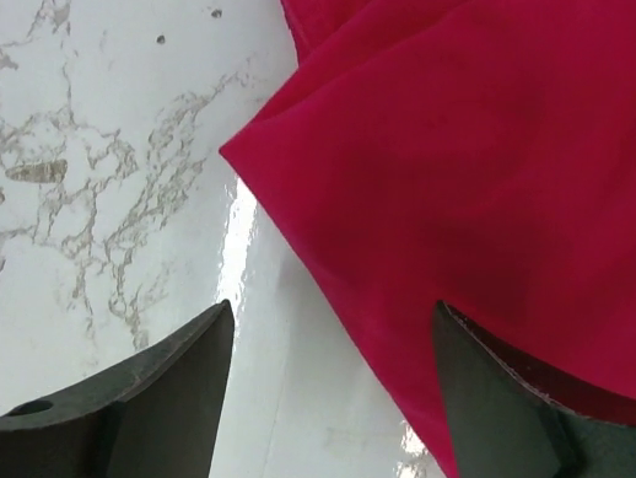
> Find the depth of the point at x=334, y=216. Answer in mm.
Roughly 156 millimetres from the viewpoint.
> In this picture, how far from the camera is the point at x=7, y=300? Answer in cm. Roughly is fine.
Estimated at 20 centimetres.
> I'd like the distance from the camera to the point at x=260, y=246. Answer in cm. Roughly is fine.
Somewhere near 18 centimetres.
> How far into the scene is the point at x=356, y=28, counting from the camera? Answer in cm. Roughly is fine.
Roughly 15 centimetres.
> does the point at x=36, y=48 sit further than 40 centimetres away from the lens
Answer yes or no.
No.
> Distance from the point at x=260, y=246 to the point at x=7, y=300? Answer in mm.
approx 111 millimetres
